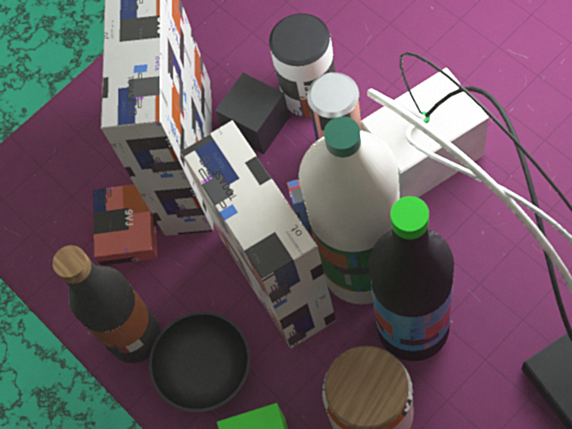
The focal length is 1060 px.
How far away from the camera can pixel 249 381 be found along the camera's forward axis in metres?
1.110

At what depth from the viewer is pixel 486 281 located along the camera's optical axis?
112.3 cm

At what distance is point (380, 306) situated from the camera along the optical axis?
97.7 cm

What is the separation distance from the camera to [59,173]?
4.056 feet

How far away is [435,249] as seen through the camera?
90.5 centimetres

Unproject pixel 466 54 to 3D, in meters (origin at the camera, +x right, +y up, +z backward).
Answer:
(0.211, 0.186, -1.234)

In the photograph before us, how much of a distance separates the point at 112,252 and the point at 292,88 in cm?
26.8

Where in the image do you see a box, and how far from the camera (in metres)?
(122, 226), 1.168 metres

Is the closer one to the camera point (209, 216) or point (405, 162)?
point (405, 162)

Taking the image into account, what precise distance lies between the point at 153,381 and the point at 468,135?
1.368 feet

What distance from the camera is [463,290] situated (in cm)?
112.1

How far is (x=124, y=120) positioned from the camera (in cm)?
95.1

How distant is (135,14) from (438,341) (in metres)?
0.438

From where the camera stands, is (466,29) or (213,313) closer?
(213,313)

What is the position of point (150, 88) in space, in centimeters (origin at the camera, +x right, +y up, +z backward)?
(-12.3, 11.5, -96.2)

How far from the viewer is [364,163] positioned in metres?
0.887

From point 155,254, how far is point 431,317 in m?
0.343

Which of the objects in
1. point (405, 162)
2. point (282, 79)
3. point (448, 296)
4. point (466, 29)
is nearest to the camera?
point (448, 296)
